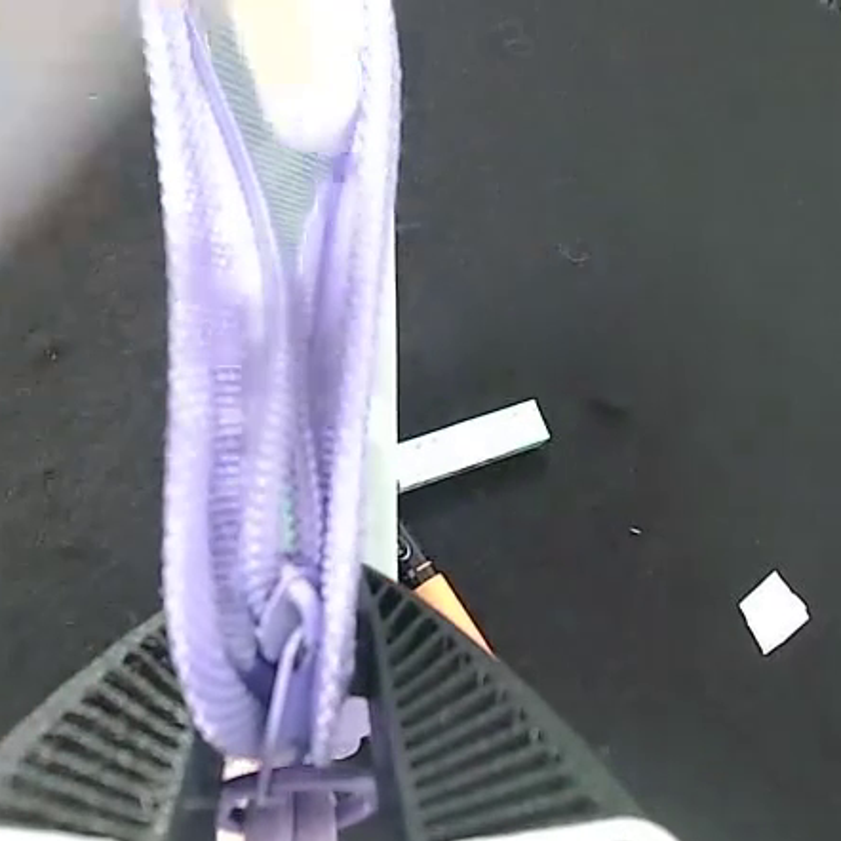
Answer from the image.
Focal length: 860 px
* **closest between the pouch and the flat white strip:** The pouch.
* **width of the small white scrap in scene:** 2.3cm.
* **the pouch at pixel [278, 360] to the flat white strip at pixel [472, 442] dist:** 20.9cm.
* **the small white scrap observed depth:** 31.7cm.
